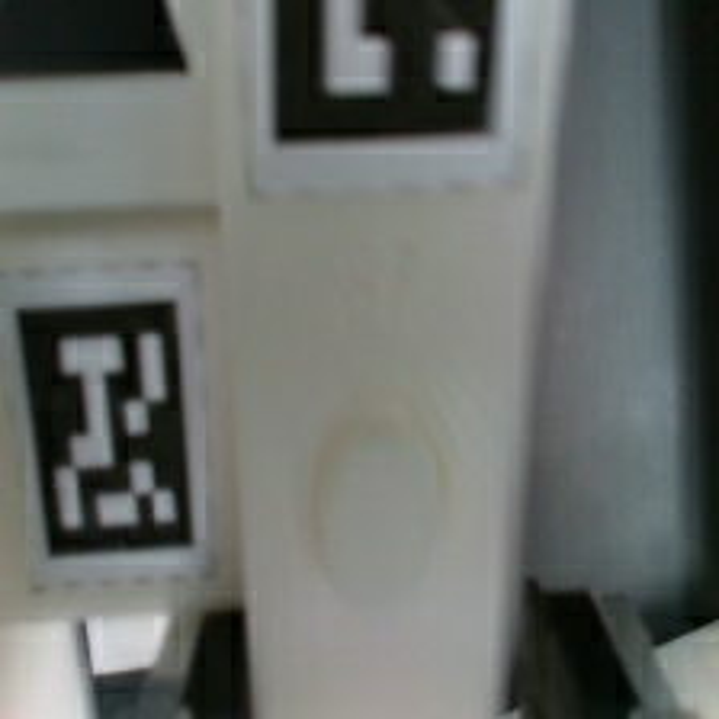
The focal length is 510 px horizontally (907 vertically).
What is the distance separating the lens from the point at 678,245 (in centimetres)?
16.8

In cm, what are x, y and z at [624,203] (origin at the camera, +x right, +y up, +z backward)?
(8.4, 2.7, -16.5)

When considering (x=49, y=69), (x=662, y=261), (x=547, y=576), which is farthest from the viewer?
(x=547, y=576)

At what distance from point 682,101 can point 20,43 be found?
200 millimetres

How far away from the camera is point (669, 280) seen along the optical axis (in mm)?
170

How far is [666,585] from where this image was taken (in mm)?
192

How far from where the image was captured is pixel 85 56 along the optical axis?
14.9 centimetres

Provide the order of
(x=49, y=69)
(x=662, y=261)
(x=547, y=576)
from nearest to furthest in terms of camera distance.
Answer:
(x=49, y=69) < (x=662, y=261) < (x=547, y=576)

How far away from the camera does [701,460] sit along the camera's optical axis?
183 mm

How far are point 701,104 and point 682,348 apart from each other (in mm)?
46

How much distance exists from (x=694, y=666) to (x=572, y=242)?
10.3cm

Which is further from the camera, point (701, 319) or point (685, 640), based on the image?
point (685, 640)

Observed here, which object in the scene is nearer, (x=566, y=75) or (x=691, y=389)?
(x=566, y=75)

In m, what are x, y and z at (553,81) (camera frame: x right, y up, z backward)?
(0.058, 0.047, -0.157)

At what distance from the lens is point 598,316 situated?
0.171 meters

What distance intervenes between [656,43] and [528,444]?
3.22 inches

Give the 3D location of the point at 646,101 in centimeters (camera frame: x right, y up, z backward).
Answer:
(8.8, 4.4, -15.9)

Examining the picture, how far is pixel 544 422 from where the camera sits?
7.01 inches

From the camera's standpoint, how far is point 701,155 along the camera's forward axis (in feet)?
0.534

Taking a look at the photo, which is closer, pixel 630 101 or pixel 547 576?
pixel 630 101

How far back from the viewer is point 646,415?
179mm

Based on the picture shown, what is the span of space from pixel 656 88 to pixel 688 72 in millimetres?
10

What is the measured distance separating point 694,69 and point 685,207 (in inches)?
0.96
